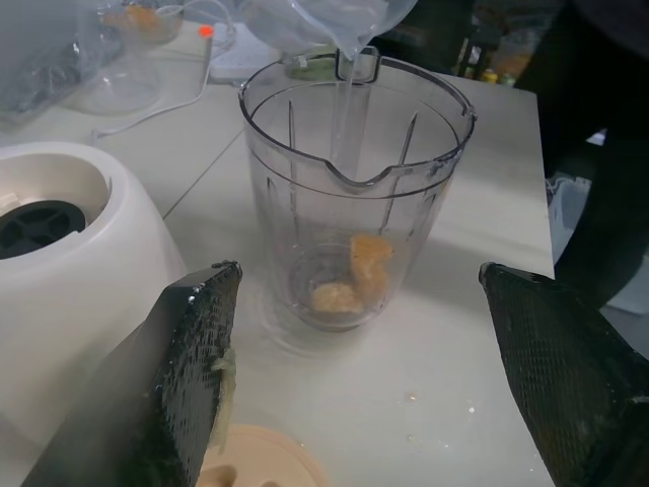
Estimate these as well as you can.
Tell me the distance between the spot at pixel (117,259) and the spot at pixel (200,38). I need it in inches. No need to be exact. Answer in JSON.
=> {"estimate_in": 24}
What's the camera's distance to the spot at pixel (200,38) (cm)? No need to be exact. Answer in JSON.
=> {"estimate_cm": 68}
